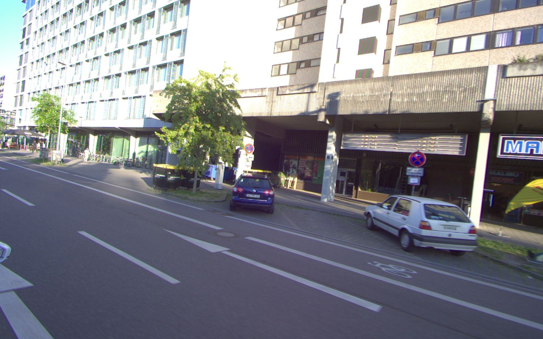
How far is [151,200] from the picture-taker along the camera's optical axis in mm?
11374

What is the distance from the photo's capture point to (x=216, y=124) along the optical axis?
46.6 ft

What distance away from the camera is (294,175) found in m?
24.8

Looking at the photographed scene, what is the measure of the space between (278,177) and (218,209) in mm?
13452

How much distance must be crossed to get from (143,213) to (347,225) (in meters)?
6.97

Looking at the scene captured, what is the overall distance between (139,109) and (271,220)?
2528 cm

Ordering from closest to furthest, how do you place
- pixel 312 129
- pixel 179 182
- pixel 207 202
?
pixel 207 202, pixel 179 182, pixel 312 129

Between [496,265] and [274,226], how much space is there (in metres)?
6.06

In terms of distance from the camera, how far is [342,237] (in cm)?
846

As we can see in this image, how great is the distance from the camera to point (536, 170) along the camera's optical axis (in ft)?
51.2

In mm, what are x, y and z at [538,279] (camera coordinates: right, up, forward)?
(6015, -2223, 6313)

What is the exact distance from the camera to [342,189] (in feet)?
84.3

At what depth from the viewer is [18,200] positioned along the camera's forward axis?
7.45 meters

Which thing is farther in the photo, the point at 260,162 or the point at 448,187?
the point at 260,162

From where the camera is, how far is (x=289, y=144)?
82.7 ft

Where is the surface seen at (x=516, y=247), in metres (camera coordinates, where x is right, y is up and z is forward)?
(8.14, -2.25, 9.30)

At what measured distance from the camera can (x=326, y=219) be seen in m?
11.2

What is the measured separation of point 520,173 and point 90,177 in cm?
2656

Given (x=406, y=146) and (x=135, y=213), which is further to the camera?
(x=406, y=146)

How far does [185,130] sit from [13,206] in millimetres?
7344

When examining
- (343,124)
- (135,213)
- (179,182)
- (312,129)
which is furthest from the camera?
(312,129)

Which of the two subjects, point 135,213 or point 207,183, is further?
point 207,183

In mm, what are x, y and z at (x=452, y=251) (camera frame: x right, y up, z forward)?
(5017, -2013, 7798)
